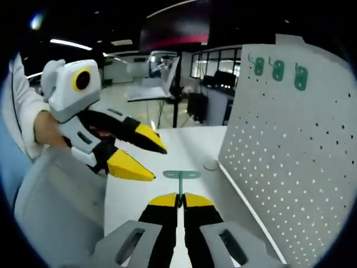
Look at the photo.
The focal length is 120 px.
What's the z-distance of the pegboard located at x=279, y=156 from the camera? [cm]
Close to 16.5 centimetres.
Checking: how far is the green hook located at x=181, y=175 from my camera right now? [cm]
Approximately 13.1 centimetres.
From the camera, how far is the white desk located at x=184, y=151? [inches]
Somewhere near 16.8 inches.
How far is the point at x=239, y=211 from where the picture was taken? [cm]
Approximately 22.9 centimetres.
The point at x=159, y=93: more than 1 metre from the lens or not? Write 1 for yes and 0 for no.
0
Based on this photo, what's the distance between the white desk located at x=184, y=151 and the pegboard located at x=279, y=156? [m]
Somewhere around 0.316 metres.
